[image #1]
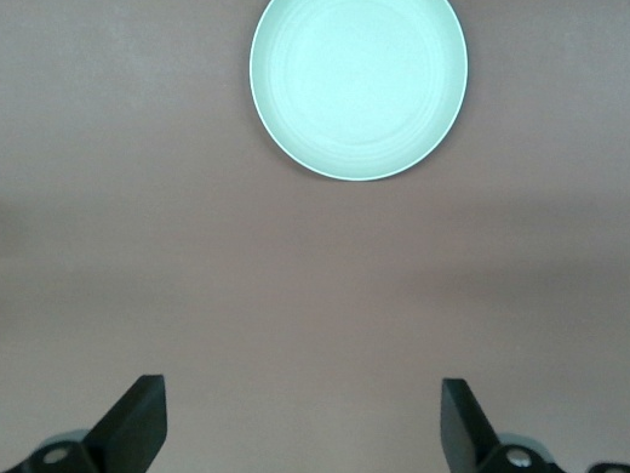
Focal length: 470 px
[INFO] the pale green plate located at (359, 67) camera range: 0.495 m
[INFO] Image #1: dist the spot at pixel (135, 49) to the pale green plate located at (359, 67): 0.245 m
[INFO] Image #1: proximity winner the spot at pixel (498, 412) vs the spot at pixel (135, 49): the spot at pixel (135, 49)
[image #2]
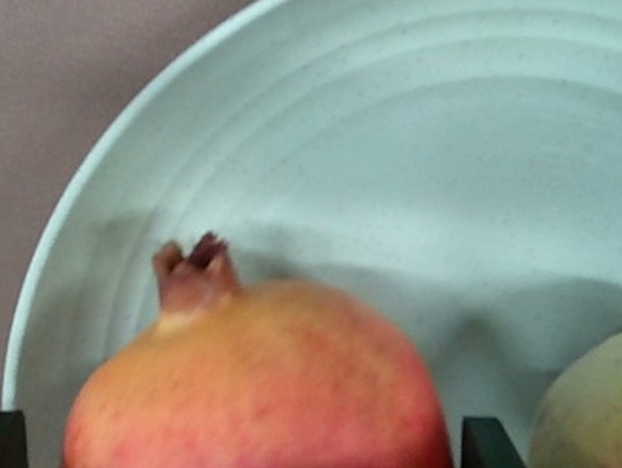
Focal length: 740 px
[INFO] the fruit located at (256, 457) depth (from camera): 0.124 m
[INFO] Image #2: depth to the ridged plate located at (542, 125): 0.166 m
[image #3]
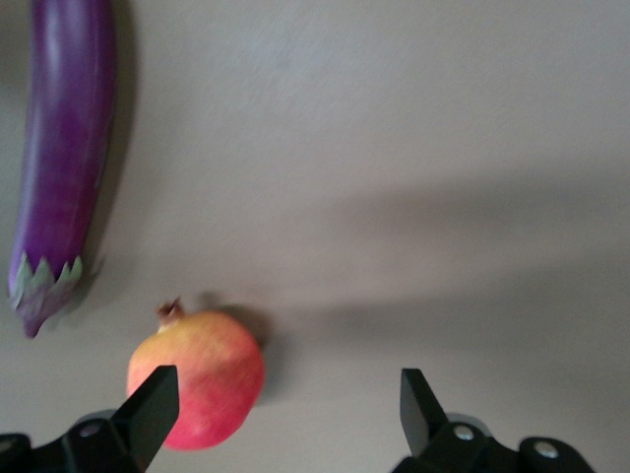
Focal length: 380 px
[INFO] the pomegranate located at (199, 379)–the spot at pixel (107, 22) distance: 0.198 m
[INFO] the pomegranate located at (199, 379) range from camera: 0.198 m
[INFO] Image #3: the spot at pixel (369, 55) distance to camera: 0.206 m
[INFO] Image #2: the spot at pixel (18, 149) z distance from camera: 0.174 m
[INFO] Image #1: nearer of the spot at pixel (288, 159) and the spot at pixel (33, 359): the spot at pixel (288, 159)
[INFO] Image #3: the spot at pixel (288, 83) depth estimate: 0.216 m
